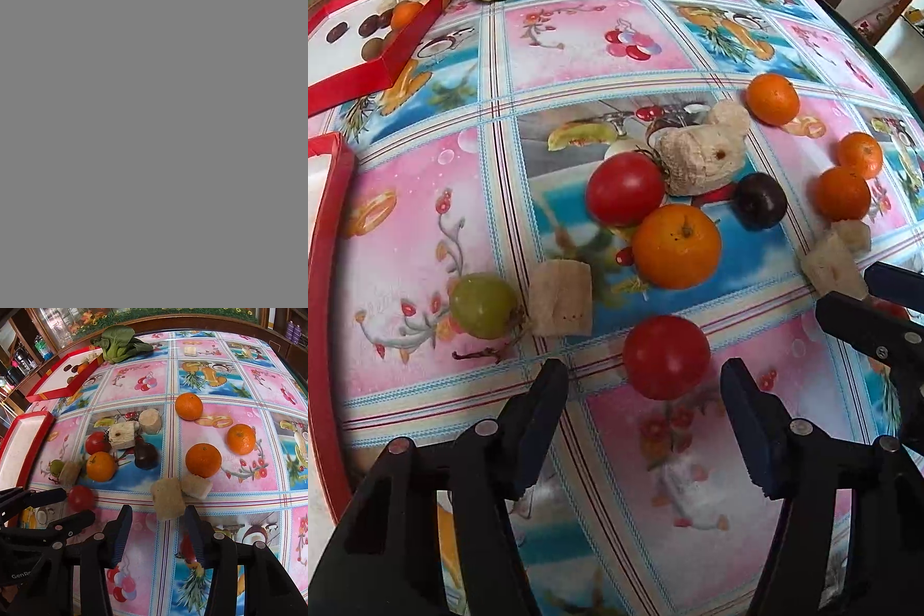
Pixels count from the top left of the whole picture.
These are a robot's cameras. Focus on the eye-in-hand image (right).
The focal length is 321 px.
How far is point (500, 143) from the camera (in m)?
0.146
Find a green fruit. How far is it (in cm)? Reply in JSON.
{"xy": [482, 306], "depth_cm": 10.5}
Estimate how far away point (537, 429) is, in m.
0.079
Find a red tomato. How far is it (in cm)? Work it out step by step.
Location: (665, 356)
Edge pixels: (624, 367), (709, 346)
Span in the image = √((709 - 624)² + (367 - 346)²) = 88 px
Actual span ≈ 3.2 cm
Distance from the camera = focal length × actual span / span in the image = 321 × 3.2 / 88 = 11.7 cm
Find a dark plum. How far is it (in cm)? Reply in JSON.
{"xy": [761, 201], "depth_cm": 14.1}
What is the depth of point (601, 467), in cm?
11.6
